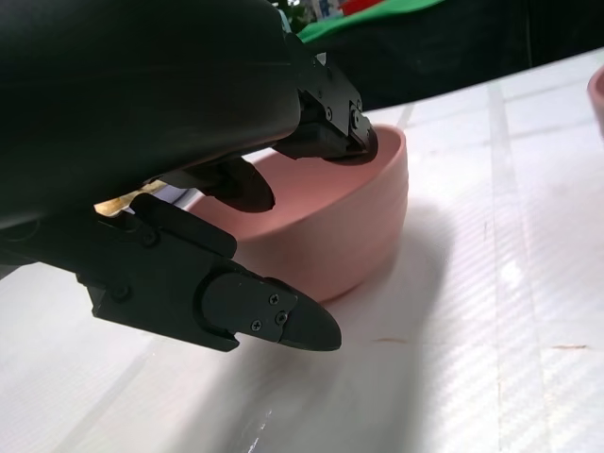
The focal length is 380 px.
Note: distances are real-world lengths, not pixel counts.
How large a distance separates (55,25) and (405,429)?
132mm

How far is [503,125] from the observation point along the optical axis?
0.30m

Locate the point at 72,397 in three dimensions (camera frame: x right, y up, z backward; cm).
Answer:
(-12.7, -9.3, -20.0)

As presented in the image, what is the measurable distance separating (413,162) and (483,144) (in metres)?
0.05

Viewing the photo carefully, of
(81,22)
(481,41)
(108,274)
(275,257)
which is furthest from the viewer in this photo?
(481,41)

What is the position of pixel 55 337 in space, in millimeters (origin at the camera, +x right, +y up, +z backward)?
(-185, -82, -272)

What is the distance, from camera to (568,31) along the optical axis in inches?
26.70

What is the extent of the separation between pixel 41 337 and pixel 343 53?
76.2cm

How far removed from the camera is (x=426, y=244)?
200 mm

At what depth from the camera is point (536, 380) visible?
0.12 metres

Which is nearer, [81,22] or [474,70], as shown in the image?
[81,22]

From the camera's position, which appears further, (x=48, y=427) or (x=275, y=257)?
(x=48, y=427)

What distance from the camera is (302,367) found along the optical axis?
0.16m

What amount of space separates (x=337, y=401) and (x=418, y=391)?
0.096ft

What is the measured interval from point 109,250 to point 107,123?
0.03m

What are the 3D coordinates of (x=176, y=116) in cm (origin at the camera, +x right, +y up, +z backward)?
(-2.4, 2.0, -6.7)

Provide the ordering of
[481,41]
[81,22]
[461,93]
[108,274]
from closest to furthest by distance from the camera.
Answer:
[81,22] → [108,274] → [461,93] → [481,41]

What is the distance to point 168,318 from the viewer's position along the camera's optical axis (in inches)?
3.38

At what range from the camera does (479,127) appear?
31.7 centimetres

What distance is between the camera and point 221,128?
0.244 ft

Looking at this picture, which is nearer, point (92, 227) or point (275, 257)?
point (92, 227)

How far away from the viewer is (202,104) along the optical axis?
70mm

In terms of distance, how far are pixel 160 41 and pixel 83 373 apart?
220 millimetres
